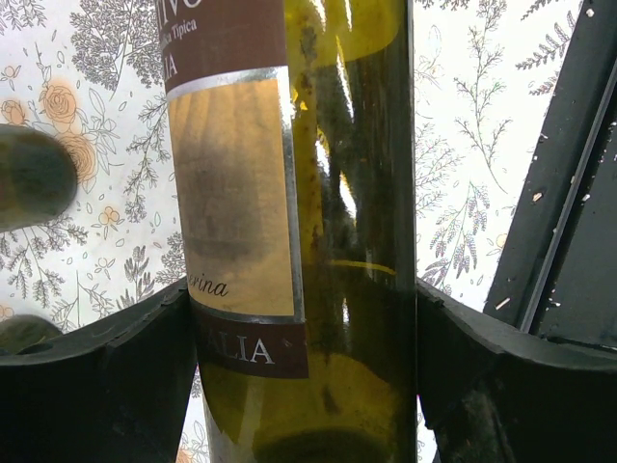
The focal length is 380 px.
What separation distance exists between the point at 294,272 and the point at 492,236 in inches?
8.95

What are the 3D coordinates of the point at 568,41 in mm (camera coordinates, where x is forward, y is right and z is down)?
(242, 168, -125)

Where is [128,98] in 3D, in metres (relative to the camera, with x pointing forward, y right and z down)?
(0.278, -0.135, -0.101)

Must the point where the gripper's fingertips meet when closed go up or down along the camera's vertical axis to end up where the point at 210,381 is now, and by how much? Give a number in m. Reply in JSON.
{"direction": "down", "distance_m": 0.023}

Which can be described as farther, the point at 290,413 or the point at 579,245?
the point at 579,245

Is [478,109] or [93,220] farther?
[93,220]

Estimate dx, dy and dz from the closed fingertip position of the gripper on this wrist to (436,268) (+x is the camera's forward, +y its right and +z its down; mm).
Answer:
(132, 96, 6)

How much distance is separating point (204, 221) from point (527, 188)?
257mm

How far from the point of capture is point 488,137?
259mm

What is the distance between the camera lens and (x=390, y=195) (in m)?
0.10

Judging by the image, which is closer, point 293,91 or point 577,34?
point 293,91

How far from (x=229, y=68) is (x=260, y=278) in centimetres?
4.9

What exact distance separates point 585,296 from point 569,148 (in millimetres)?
109

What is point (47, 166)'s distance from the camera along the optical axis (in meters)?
0.26

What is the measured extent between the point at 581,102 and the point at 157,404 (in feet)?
1.01

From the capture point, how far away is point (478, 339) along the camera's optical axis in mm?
86

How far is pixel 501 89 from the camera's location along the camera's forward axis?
0.825 ft

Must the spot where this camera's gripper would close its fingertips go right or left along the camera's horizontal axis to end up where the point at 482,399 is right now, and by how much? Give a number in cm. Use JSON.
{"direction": "right", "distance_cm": 4.1}

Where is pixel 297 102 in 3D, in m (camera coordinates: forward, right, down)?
(0.085, -0.003, -0.030)

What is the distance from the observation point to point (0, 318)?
328mm

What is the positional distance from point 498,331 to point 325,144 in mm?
61

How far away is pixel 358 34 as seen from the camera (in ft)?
0.28

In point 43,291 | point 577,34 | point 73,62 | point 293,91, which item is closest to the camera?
point 293,91

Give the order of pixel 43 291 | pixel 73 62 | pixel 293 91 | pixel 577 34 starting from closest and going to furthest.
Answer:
1. pixel 293 91
2. pixel 577 34
3. pixel 73 62
4. pixel 43 291

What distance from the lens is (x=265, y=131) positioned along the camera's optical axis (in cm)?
8.6

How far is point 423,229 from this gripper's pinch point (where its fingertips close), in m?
0.15

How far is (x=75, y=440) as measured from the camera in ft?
0.23
